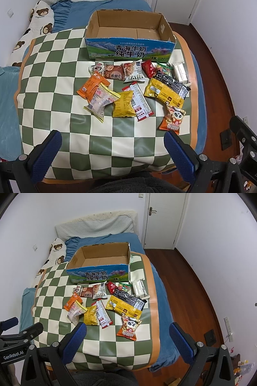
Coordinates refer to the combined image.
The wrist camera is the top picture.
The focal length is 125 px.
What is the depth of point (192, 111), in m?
0.447
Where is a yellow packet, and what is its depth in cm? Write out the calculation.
Location: (123, 105)
Edge pixels: (120, 92), (124, 117)
Span in pixels = sqrt((124 - 120)**2 + (117 - 92)**2) = 25 px
True span ~ 9.0 cm
Depth = focal length * true span / span in pixels = 125 * 9.0 / 25 = 45.0 cm
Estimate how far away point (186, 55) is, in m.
0.481
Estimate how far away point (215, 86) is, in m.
1.369
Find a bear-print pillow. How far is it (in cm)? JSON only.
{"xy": [38, 21], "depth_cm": 105.3}
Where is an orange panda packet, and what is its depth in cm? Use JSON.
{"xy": [172, 118], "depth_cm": 39.9}
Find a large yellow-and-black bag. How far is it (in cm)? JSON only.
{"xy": [167, 89], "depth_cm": 42.9}
